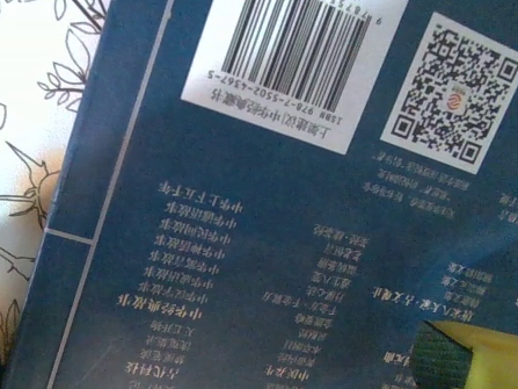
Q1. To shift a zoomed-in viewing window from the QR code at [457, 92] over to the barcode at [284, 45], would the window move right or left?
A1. left

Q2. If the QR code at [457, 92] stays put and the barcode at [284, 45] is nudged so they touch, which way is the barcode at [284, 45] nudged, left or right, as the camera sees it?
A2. right

